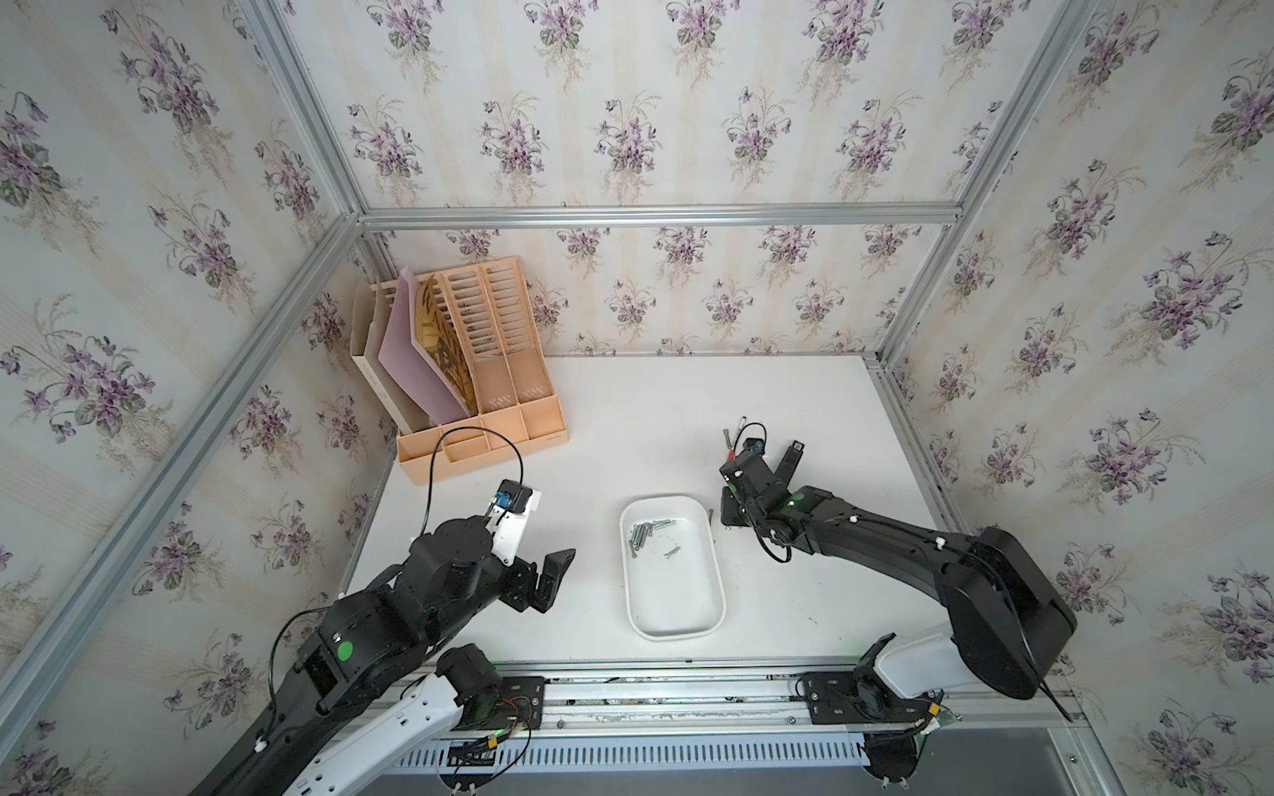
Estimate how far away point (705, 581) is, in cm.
86.9
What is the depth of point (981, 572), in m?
0.484
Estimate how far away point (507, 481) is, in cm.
55.8
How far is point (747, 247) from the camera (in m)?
1.062
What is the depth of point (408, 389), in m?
0.887
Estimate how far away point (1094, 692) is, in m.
0.736
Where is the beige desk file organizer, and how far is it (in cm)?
(481, 320), 111.2 cm
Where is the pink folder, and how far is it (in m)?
(396, 348), 0.839 m
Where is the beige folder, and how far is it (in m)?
(372, 304), 0.886 m
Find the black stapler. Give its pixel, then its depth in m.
(785, 470), 0.988 m
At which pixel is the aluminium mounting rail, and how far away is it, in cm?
(630, 703), 75.8 cm
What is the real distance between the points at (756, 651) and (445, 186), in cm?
102.9
